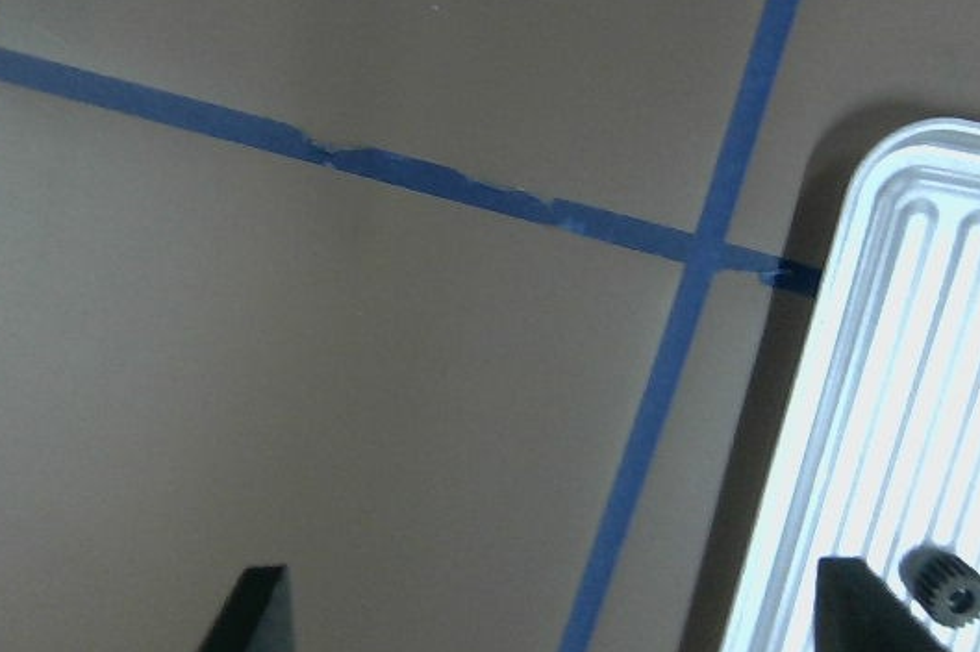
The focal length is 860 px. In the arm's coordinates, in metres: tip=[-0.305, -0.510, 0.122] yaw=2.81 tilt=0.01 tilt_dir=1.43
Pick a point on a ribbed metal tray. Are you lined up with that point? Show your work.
Ribbed metal tray: at (927, 432)
Spot straight below the gripper: (519, 396)
Error right in the image: about 0.135 m
Error up in the image: about -0.015 m
Image right, in the arm's axes = (cos(yaw), sin(yaw)) = (cos(2.81), sin(2.81)) = (-0.946, 0.326)
Image up, in the arm's axes = (-sin(yaw), cos(yaw)) = (-0.326, -0.946)
Move = error right * image right + error up * image up = 0.135 * (-0.946, 0.326) + (-0.015) * (-0.326, -0.946) = (-0.123, 0.058) m
Target = tip + move = (-0.305, -0.510) + (-0.123, 0.058) = (-0.428, -0.452) m
Length of the move = sqrt((-0.123)^2 + 0.058^2) = 0.136 m
Lined up (within 0.02 m)? 0.136 >= 0.02, so no
